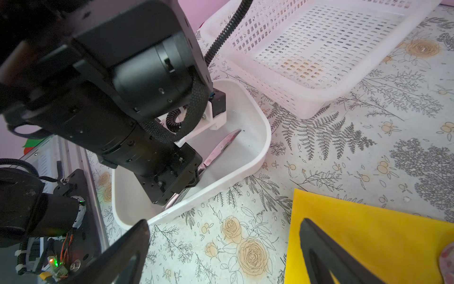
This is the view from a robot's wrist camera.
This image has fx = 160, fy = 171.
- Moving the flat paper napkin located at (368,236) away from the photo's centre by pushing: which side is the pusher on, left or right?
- left
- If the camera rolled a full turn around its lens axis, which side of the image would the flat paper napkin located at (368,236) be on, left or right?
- right
